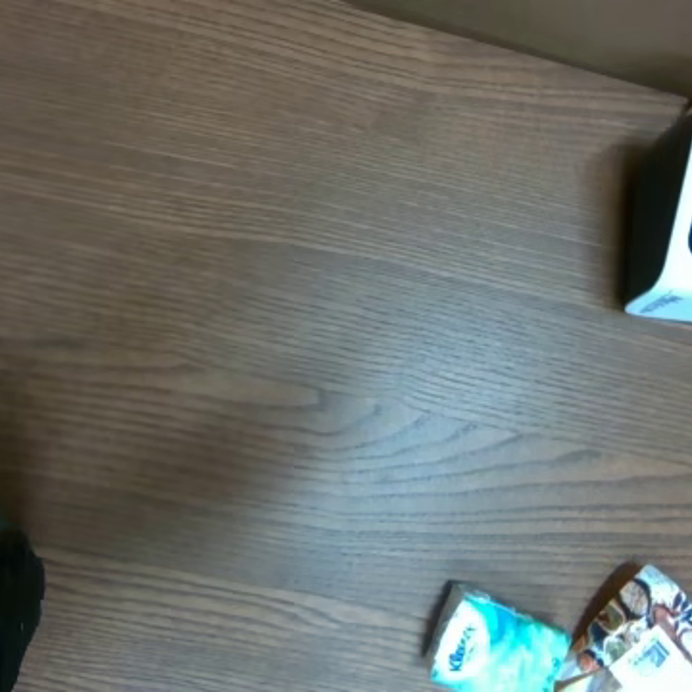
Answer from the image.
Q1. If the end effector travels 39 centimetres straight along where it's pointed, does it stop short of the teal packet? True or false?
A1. False

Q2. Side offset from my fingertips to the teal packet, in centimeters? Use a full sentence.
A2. To be in line with the teal packet, the fingertips should slide 8.1 centimetres to the right.

